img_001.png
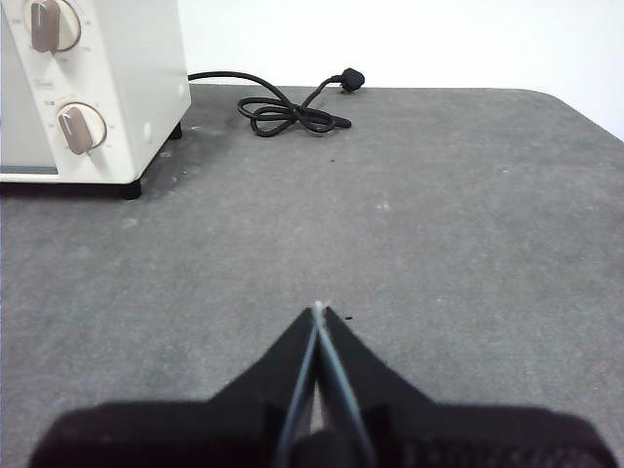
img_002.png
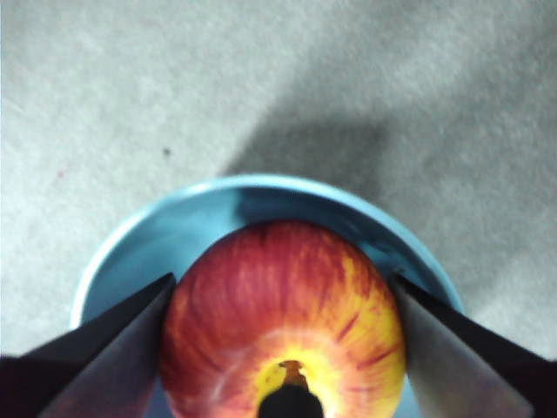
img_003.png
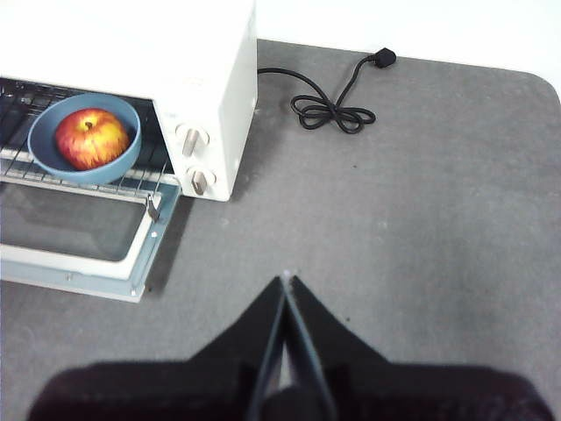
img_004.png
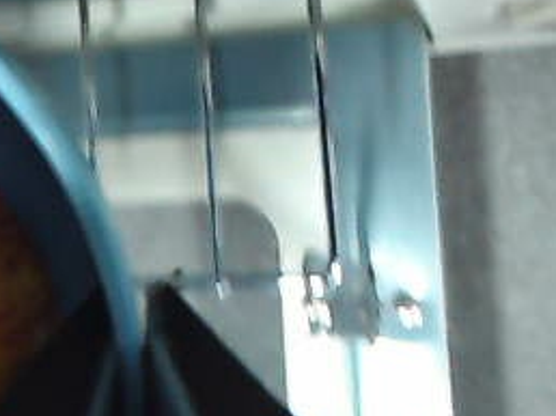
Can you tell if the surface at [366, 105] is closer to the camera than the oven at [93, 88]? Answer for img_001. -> no
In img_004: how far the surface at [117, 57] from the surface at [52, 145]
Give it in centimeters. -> 12.1 centimetres
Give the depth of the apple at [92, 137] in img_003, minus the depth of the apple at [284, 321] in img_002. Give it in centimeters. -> 33.7 centimetres
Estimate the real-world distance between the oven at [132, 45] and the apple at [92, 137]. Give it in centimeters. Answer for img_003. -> 10.7 centimetres
